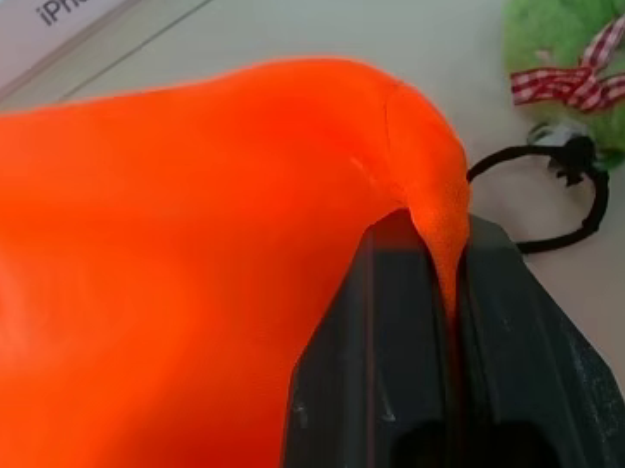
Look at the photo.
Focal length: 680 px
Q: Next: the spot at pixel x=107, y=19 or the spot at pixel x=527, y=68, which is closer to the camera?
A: The spot at pixel x=527, y=68
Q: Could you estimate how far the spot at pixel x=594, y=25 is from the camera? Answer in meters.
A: 0.149 meters
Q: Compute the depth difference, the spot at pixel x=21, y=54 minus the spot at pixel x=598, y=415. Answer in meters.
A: 0.175 meters
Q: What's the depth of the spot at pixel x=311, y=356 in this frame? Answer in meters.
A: 0.070 meters
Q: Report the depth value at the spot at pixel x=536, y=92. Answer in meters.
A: 0.143 meters
